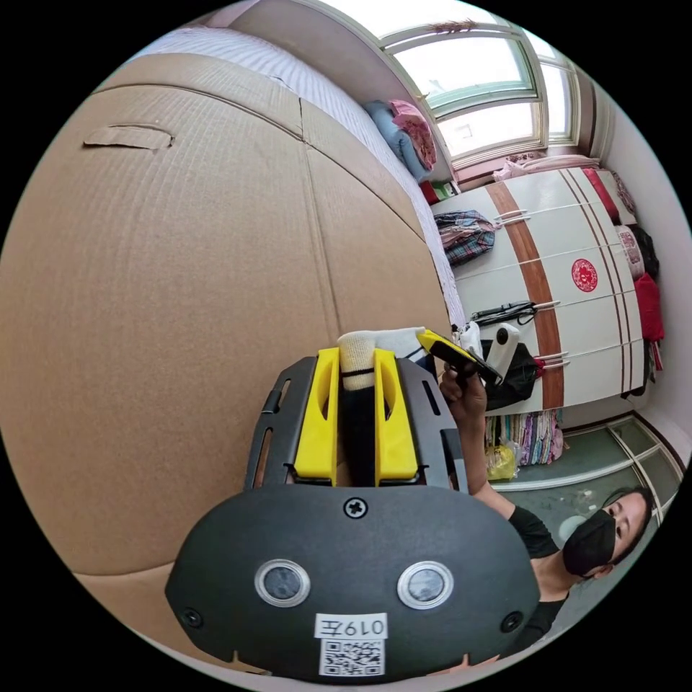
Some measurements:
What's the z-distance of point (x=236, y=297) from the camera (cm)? It's about 19.3 cm away.
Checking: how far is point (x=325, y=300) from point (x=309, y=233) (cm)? Best guess: 12.2 cm.
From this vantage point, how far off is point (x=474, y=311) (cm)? About 237.1 cm from the camera.
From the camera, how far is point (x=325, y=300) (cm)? Roughly 30.2 cm.
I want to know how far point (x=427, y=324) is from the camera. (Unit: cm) 68.1 cm or so.
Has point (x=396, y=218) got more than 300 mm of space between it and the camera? yes
